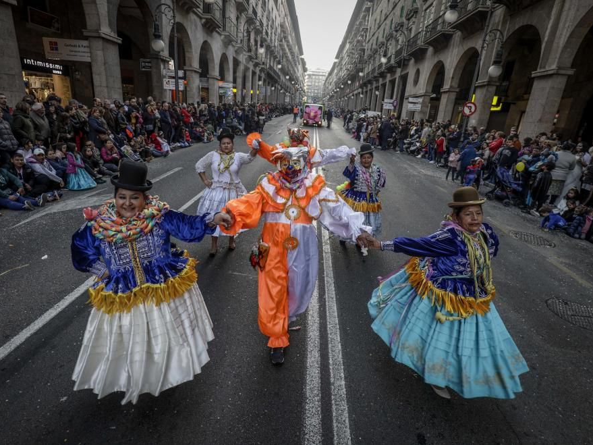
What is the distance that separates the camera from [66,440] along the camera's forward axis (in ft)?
7.71

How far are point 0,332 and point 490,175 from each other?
14120 mm

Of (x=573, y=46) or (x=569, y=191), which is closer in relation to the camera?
(x=569, y=191)

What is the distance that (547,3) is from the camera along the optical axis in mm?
14181

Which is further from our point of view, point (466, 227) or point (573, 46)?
point (573, 46)

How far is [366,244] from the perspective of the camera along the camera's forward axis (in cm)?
311

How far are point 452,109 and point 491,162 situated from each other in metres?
13.5

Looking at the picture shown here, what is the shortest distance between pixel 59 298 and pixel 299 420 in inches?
133

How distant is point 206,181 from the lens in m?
5.54

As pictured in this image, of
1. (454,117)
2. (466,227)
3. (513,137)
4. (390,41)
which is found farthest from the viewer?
(390,41)

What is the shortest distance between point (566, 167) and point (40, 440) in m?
12.2

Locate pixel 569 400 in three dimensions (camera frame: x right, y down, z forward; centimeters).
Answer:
(257, 168, 319)

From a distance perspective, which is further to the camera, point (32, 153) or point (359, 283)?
point (32, 153)

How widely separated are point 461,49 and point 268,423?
26075 millimetres

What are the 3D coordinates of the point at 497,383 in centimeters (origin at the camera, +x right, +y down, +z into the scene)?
(166, 133, 277)

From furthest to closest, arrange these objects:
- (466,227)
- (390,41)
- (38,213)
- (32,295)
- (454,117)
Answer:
1. (390,41)
2. (454,117)
3. (38,213)
4. (32,295)
5. (466,227)

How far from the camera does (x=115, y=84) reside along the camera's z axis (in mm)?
15370

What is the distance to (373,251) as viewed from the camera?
6316mm

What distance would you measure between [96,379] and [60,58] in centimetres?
1692

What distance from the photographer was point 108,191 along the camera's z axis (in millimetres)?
8807

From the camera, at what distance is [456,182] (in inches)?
533

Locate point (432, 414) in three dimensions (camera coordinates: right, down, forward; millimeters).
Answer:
(1176, 1669, 2889)

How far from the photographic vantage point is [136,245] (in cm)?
255
